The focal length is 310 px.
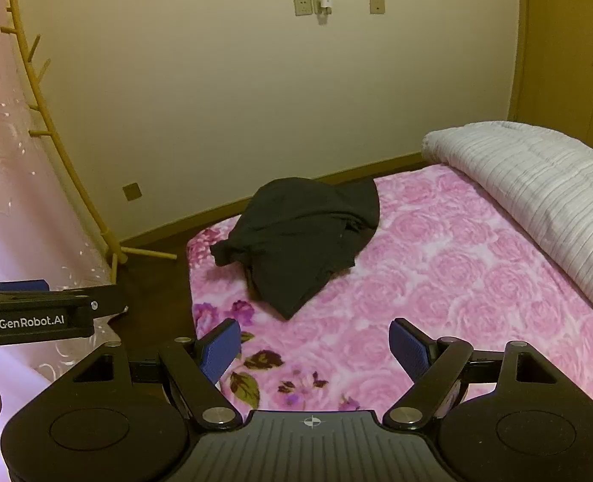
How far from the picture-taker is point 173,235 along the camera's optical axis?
5.832ft

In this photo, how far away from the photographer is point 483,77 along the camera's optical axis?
5.273 feet

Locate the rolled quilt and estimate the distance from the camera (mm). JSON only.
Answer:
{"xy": [547, 190], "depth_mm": 644}

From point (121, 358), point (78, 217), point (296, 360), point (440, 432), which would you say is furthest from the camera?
point (78, 217)

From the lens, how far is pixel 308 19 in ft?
4.13

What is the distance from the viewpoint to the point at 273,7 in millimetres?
1185

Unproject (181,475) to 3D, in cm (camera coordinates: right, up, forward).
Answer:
(-1.9, -3.8, 3.9)

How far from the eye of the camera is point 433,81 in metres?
1.59

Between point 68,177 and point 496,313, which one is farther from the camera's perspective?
point 68,177

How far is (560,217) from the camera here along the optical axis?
0.60 metres

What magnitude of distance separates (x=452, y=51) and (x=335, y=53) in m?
0.74

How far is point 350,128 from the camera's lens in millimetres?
1690

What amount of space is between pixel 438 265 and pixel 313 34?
1259 mm

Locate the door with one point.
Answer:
(577, 45)

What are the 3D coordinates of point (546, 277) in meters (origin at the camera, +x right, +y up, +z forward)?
(0.590, -0.087, 0.581)

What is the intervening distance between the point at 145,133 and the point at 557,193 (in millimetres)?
1679

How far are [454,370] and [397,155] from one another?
1.98m

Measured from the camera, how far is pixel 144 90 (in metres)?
1.26

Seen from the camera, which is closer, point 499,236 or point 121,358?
point 121,358
